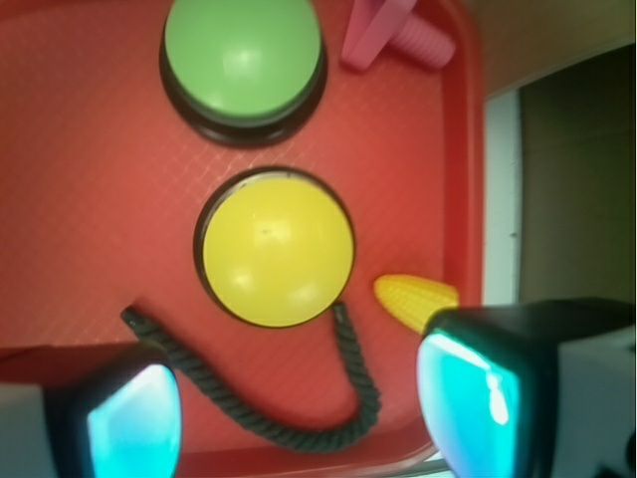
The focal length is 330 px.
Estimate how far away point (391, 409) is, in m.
0.210
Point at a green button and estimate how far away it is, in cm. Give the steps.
Location: (242, 55)
Edge pixels: (168, 59), (318, 59)
Size in the image = 318 - 168 = 150 px
True size ~ 6.7 cm
Distance = focal length * true size / size in the image = 330 * 6.7 / 150 = 14.7 cm
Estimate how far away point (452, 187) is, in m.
0.191
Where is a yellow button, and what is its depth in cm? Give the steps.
Location: (277, 254)
Edge pixels: (224, 304), (331, 197)
Size in the image = sqrt((331 - 224)**2 + (304 - 197)**2) = 151 px
True size ~ 7.1 cm
Distance = focal length * true size / size in the image = 330 * 7.1 / 151 = 15.5 cm
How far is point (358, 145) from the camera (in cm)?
18.7
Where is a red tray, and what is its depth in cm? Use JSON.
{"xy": [109, 179], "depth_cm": 17.2}
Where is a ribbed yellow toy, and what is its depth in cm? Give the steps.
Location: (410, 298)
Edge pixels: (407, 325), (420, 277)
Size in the image = sqrt((420 - 407)**2 + (325 - 277)**2) = 50 px
True size ~ 2.8 cm
Distance = focal length * true size / size in the image = 330 * 2.8 / 50 = 18.5 cm
